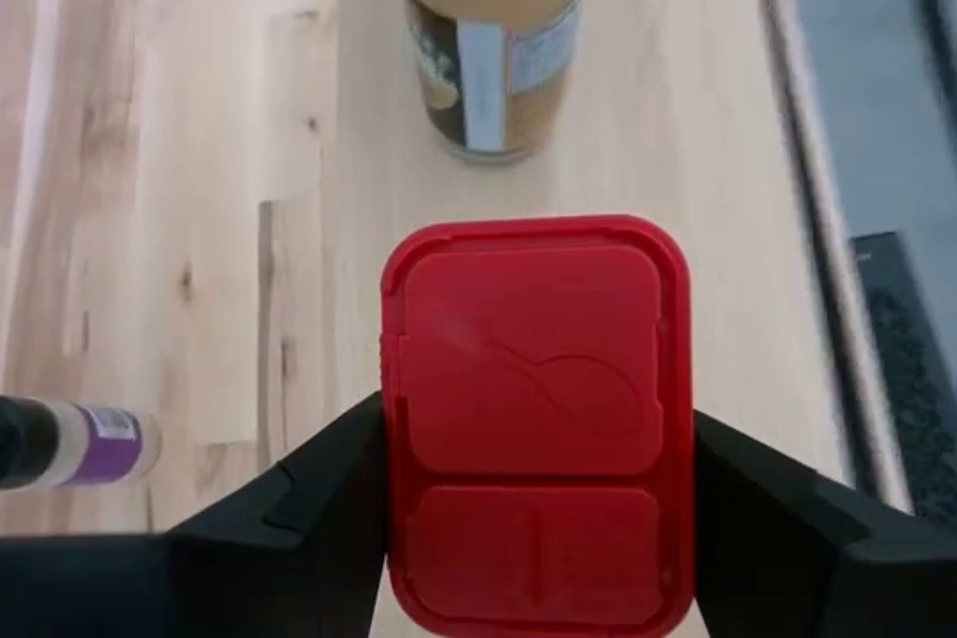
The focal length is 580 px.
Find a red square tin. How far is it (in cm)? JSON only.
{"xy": [536, 426], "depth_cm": 8.5}
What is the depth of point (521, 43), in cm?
17.0
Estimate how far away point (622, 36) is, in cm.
26.1
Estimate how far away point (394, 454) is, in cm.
8.9
